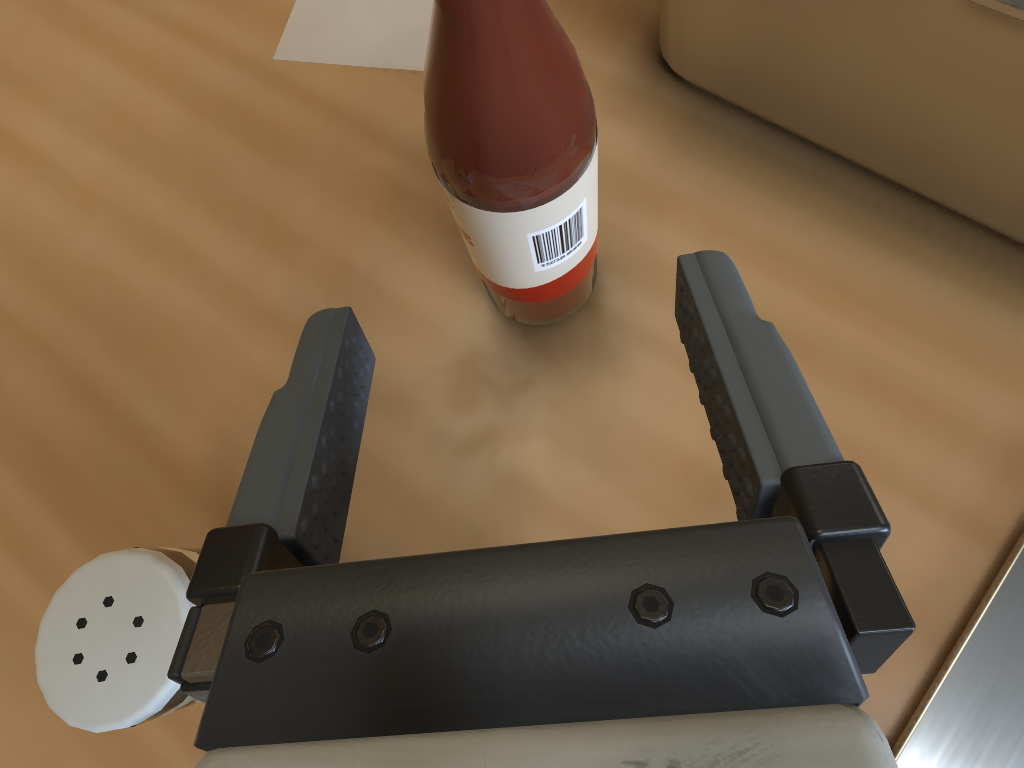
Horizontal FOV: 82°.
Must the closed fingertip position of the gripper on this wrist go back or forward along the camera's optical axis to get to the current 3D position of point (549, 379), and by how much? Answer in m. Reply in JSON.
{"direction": "forward", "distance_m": 0.111}

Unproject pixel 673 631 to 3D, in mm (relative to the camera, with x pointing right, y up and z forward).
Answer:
(17, -26, 61)

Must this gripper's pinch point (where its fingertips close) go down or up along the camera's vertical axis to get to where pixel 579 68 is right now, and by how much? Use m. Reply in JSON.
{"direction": "up", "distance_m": 0.062}

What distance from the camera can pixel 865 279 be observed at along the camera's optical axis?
0.767 feet

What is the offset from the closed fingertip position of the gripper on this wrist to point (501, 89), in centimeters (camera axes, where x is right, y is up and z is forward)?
(-0.3, 5.0, 0.3)

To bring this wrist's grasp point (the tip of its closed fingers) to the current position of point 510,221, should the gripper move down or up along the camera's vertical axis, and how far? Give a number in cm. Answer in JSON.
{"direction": "up", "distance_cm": 3.0}

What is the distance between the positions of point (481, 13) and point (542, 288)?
0.332 feet

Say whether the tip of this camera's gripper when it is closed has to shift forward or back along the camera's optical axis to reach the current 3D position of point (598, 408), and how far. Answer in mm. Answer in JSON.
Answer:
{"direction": "forward", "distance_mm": 105}

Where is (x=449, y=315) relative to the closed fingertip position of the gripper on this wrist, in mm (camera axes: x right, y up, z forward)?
(-28, 13, 126)

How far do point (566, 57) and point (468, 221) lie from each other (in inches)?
2.12

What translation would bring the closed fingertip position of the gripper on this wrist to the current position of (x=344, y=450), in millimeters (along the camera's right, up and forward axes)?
(-33, -29, -17)

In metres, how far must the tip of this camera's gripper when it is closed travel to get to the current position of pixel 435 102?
0.057

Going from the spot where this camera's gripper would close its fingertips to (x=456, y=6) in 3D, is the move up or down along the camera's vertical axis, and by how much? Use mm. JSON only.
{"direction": "up", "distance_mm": 60}

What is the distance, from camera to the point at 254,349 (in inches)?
10.39

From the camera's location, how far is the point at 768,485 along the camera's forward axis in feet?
0.272

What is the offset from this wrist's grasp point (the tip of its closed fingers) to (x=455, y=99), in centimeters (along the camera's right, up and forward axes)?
(-1.4, 5.0, 0.7)

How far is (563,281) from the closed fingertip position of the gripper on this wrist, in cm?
8.5

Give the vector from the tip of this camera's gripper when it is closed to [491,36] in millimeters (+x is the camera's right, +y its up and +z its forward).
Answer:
(-5, 57, -6)

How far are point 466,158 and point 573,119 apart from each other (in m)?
0.028

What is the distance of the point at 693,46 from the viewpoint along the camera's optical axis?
9.69 inches
